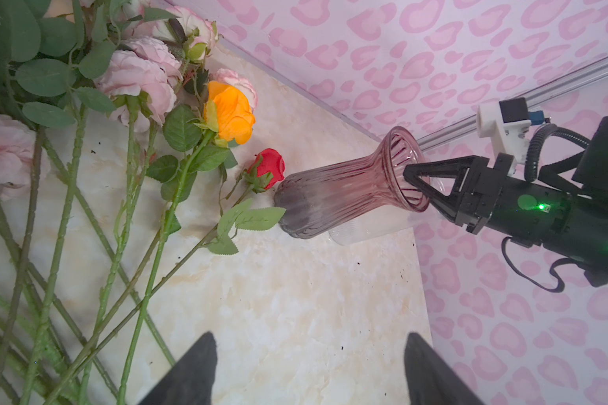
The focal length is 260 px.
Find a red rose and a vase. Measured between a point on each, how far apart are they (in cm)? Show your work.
Red rose: at (272, 163), depth ≈ 38.8 cm
Vase: at (324, 196), depth ≈ 36.9 cm
Gap across the image ≈ 8.8 cm
Depth gap = 38.8 - 36.9 = 1.9 cm
Distance = √(gap across the image² + depth gap²) = √(8.8² + 1.9²) = 9.0 cm
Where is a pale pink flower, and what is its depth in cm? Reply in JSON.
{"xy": [227, 76], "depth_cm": 35.6}
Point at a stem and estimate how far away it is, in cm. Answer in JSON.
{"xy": [41, 129], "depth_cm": 23.2}
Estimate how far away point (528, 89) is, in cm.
65.2
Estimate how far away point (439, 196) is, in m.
0.307
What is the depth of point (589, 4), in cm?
46.1
